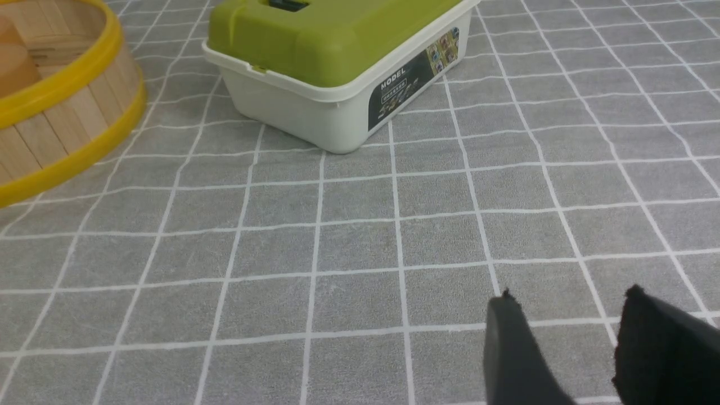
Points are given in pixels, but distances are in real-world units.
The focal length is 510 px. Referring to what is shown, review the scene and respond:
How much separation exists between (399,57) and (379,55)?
19 mm

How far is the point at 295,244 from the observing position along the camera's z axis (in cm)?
31.5

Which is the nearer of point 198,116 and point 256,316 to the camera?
point 256,316

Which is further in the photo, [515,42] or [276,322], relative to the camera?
[515,42]

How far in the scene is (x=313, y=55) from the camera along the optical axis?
0.318m

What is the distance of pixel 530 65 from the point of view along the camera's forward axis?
0.457 meters

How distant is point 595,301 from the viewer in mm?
265

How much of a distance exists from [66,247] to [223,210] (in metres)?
0.104

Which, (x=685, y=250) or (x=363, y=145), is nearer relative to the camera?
(x=685, y=250)

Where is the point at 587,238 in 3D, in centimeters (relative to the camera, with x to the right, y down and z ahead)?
(12.6, 1.5, 29.8)

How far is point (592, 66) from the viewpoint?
1.472 ft

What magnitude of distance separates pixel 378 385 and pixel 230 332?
8.6 centimetres

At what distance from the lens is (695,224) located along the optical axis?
29.9cm

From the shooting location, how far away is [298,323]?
0.891 ft

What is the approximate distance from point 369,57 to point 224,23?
4.15 inches

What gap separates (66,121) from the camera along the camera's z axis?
375 millimetres

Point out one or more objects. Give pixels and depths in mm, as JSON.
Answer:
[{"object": "counter", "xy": [360, 241], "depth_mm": 311}, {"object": "white box", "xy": [292, 112], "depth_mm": 372}]

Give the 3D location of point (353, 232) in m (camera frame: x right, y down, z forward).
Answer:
(-0.011, 0.013, 0.317)
